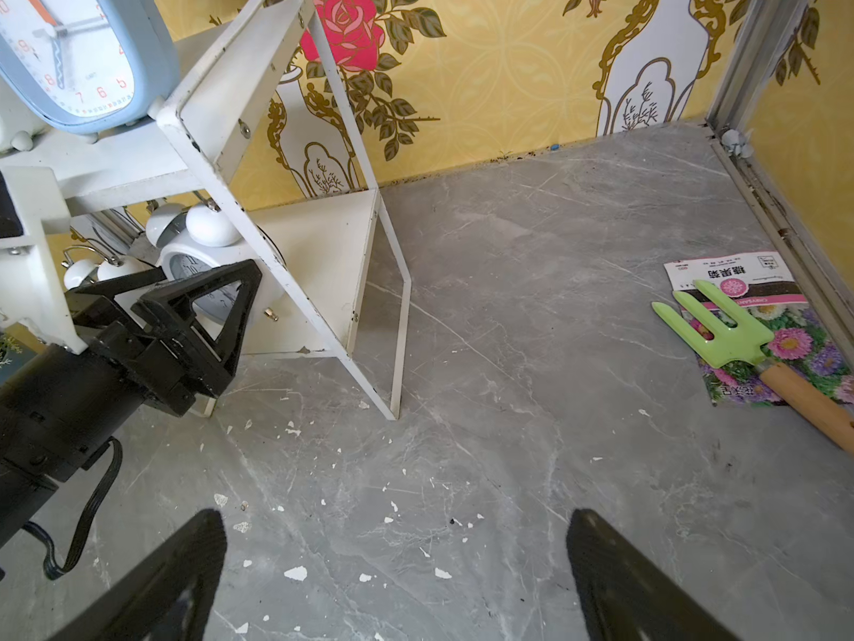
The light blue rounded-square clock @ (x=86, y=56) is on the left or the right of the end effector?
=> left
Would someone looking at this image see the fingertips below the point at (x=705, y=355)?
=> yes
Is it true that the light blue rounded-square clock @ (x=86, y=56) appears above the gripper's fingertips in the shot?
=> yes
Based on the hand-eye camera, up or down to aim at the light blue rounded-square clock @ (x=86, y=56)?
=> up
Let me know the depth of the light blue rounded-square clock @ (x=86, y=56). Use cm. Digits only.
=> 20.3
